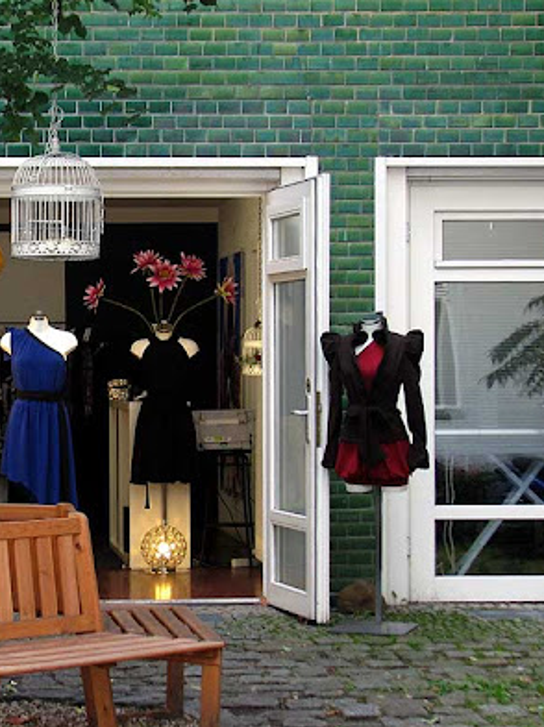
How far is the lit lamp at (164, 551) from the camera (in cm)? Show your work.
Edges: (163, 522), (163, 574)
Real size ≈ 30.4 cm
Size in pixels = 574 − 522 = 52 px
Focal length ≈ 1710 px
Distance from the camera = focal length × real size ÷ size in pixels = 1710 × 30.4 ÷ 52 = 999.7 cm
